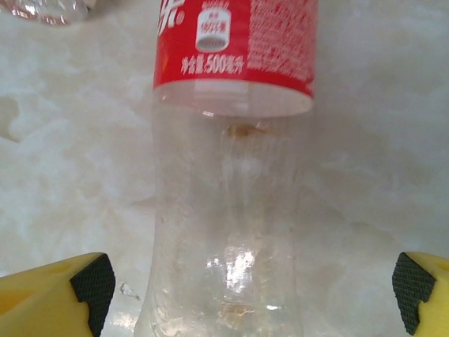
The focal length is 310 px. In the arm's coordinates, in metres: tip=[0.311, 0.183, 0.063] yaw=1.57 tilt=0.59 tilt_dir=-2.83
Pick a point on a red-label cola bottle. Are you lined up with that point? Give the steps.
Red-label cola bottle: pixel (235, 28)
Where the gripper would land: (276, 237)
Error right in the picture ~ -0.003 m
Error up in the picture ~ 0.072 m
Picture right, in the arm's axes = (cos(yaw), sin(yaw)) = (cos(1.57), sin(1.57)) = (0.001, 1.000)
Picture up, in the arm's axes = (-sin(yaw), cos(yaw)) = (-1.000, 0.001)
Move = error right * picture right + error up * picture up = -0.003 * (0.001, 1.000) + 0.072 * (-1.000, 0.001) = (-0.072, -0.003) m
Target = tip + move = (0.311, 0.183) + (-0.072, -0.003) = (0.239, 0.180) m
Length of the move = sqrt((-0.072)**2 + (-0.003)**2) = 0.072 m
Lined up (within 0.02 m)? 0.072 >= 0.02, so no
